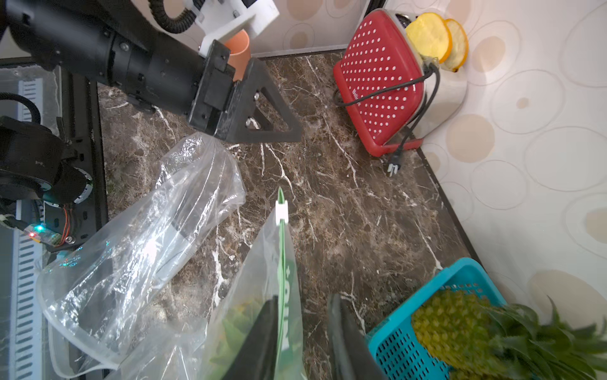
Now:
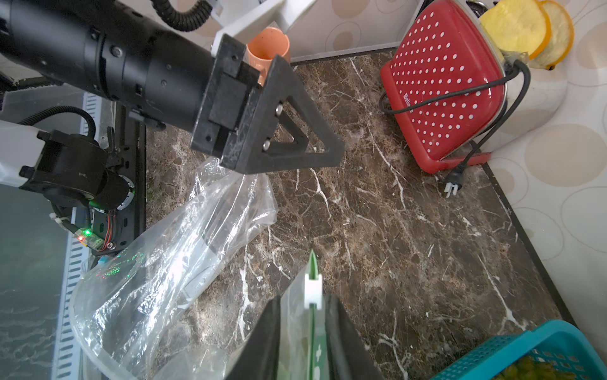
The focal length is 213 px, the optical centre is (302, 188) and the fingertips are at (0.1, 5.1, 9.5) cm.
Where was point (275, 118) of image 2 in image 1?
[254, 102]
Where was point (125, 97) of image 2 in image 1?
[127, 84]
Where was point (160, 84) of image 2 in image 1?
[159, 74]
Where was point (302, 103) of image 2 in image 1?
[272, 92]
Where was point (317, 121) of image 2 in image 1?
[283, 107]
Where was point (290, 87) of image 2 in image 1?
[264, 80]
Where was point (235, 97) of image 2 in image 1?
[223, 86]
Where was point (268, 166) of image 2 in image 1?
[249, 138]
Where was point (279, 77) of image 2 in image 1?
[257, 72]
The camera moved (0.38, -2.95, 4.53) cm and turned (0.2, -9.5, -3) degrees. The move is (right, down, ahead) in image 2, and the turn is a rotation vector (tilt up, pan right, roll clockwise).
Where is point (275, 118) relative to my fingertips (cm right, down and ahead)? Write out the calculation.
Match in image 1: (254, 102)
Lens distortion: small, but non-square pixels can throw off triangulation
Depth ≈ 13.0 cm
Right of the camera ≈ -1.6 cm
Down from the camera ≈ -4.0 cm
Offset = (right, down, depth) − fingertips = (-1.6, -4.0, 13.0) − (0.1, 5.1, 9.5) = (-1.7, -9.1, 3.5) cm
Between the fingers? no
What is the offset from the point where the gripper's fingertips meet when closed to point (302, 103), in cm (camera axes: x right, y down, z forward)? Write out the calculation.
Match in image 1: (272, 92)
Lens distortion: small, but non-square pixels can throw off triangulation
Depth ≈ 13.7 cm
Right of the camera ≈ 0.0 cm
Down from the camera ≈ -5.1 cm
Offset = (right, down, depth) − fingertips = (0.0, -5.1, 13.7) − (0.1, 5.1, 9.5) = (-0.1, -10.2, 4.2) cm
Between the fingers? no
